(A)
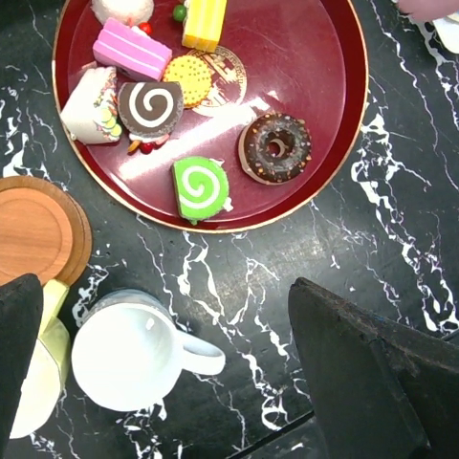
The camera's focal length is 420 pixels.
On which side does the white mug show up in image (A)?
left
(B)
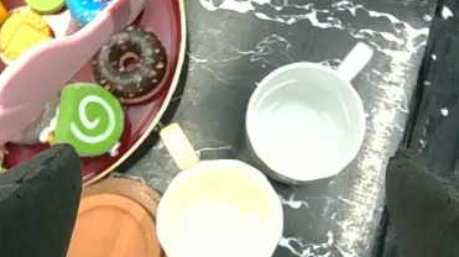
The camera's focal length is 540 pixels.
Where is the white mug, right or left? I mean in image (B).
right
